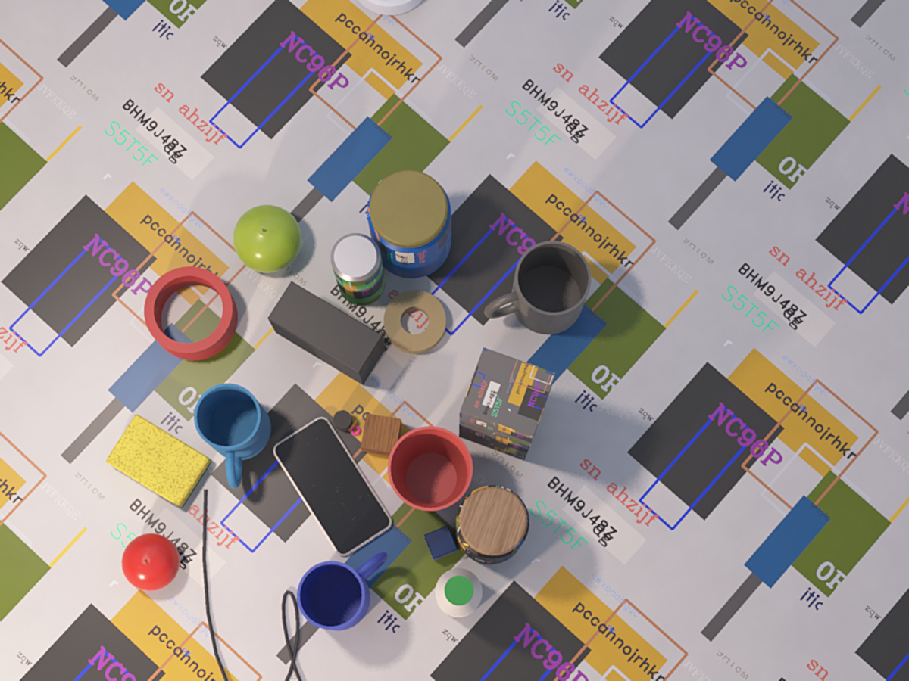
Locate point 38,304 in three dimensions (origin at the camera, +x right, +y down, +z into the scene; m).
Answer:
(-0.470, -0.041, 1.867)

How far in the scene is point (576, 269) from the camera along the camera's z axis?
5.985 feet

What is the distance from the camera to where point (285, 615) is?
1.804 m

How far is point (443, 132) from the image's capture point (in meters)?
1.905

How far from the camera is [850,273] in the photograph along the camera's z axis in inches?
73.85

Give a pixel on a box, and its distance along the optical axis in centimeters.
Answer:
[327, 333], 177.4 centimeters

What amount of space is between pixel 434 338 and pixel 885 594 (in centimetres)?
57.0

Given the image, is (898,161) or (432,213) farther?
(898,161)

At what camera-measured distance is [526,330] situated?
6.112 feet

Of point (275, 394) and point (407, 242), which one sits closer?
point (407, 242)

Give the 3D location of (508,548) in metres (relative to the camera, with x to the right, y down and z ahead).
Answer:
(0.055, 0.210, 1.671)

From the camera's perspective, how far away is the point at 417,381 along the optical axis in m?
1.852

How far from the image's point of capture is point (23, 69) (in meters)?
1.918

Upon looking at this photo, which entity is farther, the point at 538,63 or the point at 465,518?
the point at 538,63

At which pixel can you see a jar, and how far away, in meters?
[410,223], 1.731 meters

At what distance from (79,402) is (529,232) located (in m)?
0.541

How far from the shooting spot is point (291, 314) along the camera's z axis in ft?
5.833

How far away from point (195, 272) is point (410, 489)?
0.339 meters

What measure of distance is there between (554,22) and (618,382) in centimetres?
43.2
